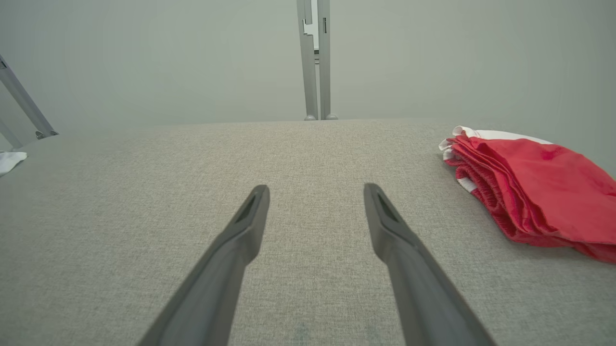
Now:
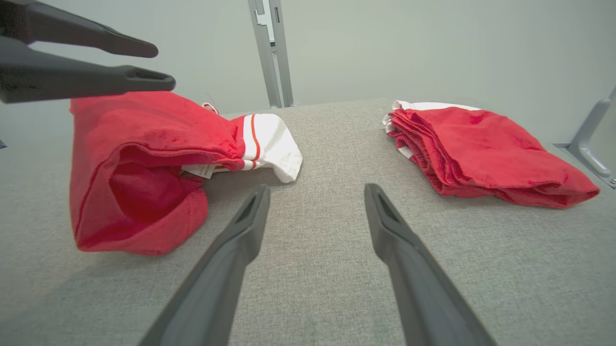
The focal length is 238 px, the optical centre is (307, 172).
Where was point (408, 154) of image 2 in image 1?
[469, 186]
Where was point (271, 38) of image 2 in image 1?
[316, 46]
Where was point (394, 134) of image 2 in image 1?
[454, 162]
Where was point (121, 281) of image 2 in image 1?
[158, 297]
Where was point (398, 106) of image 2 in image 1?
[460, 132]
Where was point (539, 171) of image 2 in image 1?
out of view
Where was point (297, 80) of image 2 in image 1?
[337, 91]
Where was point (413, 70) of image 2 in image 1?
[461, 89]
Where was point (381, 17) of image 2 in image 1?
[432, 32]
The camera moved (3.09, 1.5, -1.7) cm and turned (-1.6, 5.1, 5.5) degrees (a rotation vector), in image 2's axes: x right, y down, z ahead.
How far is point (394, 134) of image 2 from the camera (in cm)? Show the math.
Same point in image 1: (454, 162)
Lens distortion: small
Without the rotation = (454, 162) rotated by (1.6, -5.1, -5.5) degrees = (425, 144)
Parallax in x = 425 - 394 = 31 px
Pixels from centre = 425 - 307 = 118 px
Depth = (focal length × move right - pixels from centre × move ahead) / parallax = (238 × 3.09 - 118 × (-1.7)) / 31 = (735.42 - (-200.6)) / 31 = 936.02 / 31 = 30.2 cm
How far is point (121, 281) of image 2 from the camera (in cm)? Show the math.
Same point in image 1: (158, 297)
Lens distortion: small
Without the rotation = (158, 297) rotated by (1.6, -5.1, -5.5) degrees = (143, 311)
Parallax in y = 311 - 281 = 30 px
Pixels from centre = 311 - 172 = 139 px
Depth = (focal length × move down - pixels from centre × move ahead) / parallax = (238 × 1.5 - 139 × (-1.7)) / 30 = (357 - (-236.3)) / 30 = 593.3 / 30 = 19.8 cm
